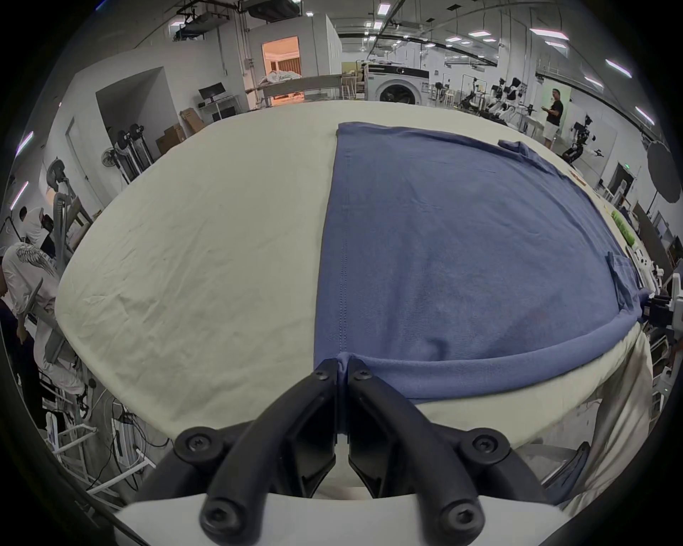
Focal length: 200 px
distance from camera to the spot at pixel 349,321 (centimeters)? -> 15
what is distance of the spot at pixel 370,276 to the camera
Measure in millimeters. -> 173
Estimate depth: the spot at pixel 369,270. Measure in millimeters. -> 176
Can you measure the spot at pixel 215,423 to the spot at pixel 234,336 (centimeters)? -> 7
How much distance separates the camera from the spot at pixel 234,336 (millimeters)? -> 128
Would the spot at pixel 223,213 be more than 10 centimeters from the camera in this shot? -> yes
